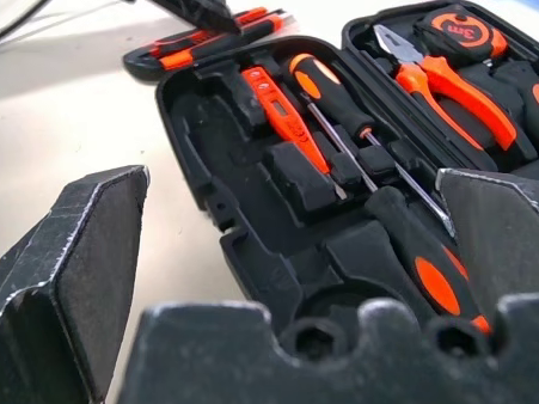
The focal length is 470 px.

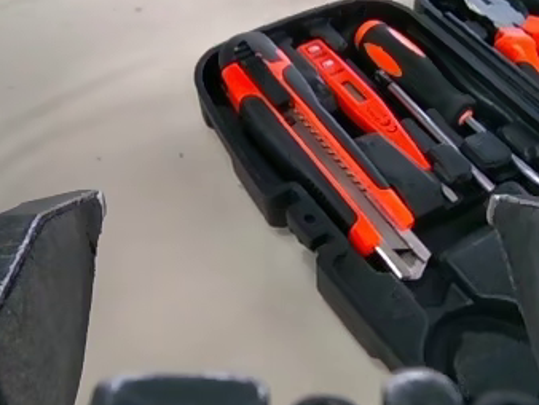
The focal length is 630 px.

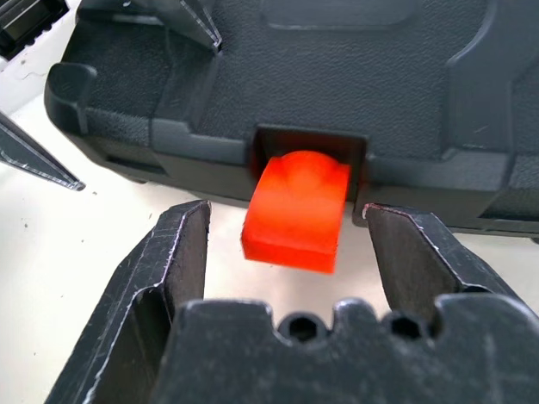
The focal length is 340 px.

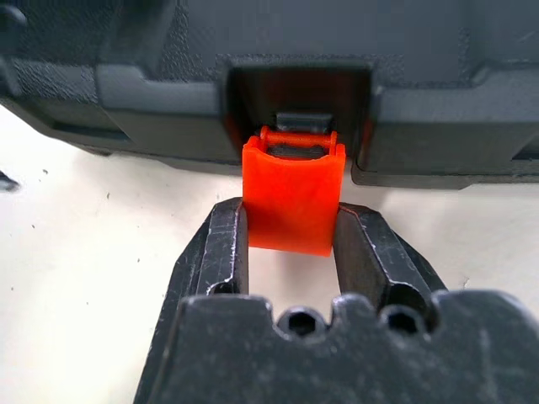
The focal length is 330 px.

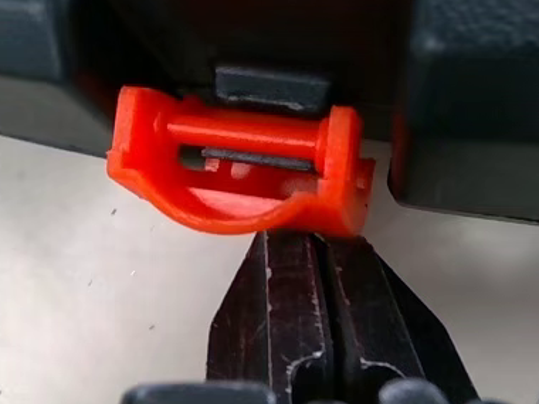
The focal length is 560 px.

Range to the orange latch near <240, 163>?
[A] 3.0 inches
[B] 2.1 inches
[A] 3.0 inches
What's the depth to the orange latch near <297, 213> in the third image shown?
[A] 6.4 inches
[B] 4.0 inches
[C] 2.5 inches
[B] 4.0 inches
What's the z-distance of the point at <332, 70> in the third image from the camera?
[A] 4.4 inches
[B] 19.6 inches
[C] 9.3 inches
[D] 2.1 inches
[A] 4.4 inches
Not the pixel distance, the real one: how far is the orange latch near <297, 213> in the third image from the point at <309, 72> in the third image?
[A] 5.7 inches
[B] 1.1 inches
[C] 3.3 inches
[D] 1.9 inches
[D] 1.9 inches
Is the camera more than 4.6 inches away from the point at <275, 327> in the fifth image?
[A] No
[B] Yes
[A] No
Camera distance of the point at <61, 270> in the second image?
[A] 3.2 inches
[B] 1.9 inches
[A] 3.2 inches
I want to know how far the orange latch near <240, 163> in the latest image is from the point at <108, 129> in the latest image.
0.7 inches
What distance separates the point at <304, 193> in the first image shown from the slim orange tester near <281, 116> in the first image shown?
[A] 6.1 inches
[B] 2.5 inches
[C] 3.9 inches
[B] 2.5 inches
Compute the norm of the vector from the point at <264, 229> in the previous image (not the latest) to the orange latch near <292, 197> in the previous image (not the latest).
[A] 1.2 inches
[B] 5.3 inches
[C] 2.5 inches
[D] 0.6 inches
[D] 0.6 inches
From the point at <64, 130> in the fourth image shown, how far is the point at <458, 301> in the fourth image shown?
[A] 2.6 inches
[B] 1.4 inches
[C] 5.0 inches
[C] 5.0 inches
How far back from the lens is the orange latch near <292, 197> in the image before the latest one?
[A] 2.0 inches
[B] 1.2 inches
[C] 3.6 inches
[C] 3.6 inches
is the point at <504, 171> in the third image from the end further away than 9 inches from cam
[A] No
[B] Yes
[A] No
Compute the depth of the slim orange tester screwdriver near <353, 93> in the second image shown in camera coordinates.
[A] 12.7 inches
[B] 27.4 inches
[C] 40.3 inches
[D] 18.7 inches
[A] 12.7 inches
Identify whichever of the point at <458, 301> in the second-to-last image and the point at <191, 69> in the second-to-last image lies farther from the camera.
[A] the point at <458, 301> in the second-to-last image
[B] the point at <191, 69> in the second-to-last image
[B] the point at <191, 69> in the second-to-last image
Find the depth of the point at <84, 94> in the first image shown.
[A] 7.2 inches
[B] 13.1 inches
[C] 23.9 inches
[B] 13.1 inches
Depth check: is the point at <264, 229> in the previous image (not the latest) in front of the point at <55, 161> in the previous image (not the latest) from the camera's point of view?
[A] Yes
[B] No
[A] Yes
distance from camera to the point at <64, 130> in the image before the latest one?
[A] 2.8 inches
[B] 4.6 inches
[B] 4.6 inches
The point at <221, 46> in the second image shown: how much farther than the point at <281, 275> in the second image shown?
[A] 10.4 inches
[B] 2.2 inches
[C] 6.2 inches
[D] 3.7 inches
[B] 2.2 inches
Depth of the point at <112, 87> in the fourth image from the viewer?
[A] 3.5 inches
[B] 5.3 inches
[A] 3.5 inches
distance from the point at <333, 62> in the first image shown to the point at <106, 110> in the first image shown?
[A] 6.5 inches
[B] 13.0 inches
[A] 6.5 inches
